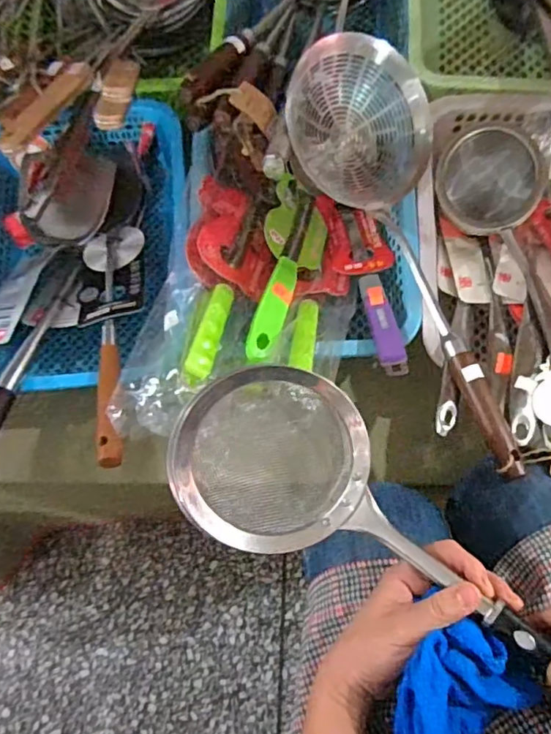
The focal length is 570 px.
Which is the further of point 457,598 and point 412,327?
point 412,327

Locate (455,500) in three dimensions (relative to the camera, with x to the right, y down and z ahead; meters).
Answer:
(0.163, 0.122, 0.484)

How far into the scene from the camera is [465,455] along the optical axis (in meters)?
0.547

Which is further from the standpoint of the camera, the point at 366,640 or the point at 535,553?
the point at 535,553

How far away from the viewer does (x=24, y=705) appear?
903mm

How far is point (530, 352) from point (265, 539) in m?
0.287

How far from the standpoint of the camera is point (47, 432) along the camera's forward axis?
0.601 meters

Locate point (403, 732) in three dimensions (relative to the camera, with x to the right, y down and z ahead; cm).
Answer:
(7.9, 22.6, 31.8)

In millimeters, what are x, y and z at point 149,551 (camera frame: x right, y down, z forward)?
(-210, 324, 965)

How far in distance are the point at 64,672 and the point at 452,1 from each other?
44.38 inches

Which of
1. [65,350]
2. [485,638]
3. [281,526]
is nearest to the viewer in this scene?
[485,638]

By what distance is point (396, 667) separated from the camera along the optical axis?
0.336 m

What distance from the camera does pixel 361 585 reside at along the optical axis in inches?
15.87

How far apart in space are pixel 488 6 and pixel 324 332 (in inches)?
20.55

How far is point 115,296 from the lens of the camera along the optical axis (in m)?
0.582

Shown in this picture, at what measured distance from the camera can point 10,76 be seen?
65.9 cm

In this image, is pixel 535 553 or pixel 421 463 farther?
pixel 421 463

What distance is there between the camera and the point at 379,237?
598 millimetres

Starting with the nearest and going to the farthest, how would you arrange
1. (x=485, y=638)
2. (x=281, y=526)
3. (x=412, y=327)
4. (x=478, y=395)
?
1. (x=485, y=638)
2. (x=281, y=526)
3. (x=478, y=395)
4. (x=412, y=327)

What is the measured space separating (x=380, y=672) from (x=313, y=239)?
423 millimetres

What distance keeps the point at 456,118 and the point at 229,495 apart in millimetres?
475

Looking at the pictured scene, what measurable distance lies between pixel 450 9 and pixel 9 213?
1.920 ft

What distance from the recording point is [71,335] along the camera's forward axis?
647 mm
